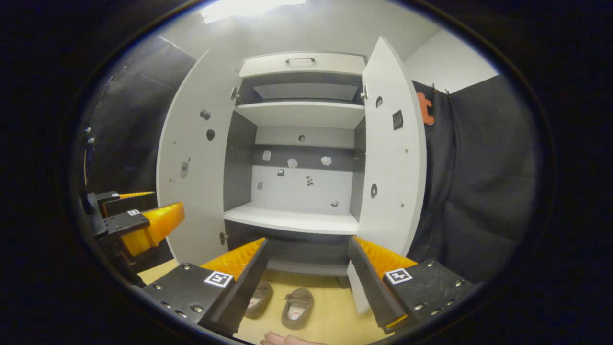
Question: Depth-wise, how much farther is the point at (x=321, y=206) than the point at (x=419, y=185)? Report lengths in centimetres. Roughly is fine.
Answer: approx. 56 cm

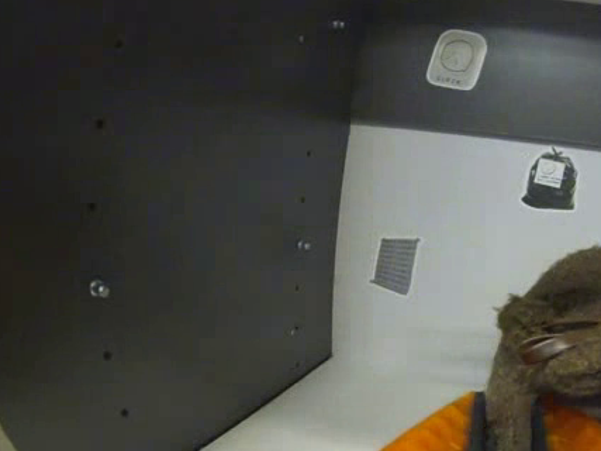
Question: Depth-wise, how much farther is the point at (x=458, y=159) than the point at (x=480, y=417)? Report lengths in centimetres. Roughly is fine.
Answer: approx. 16 cm

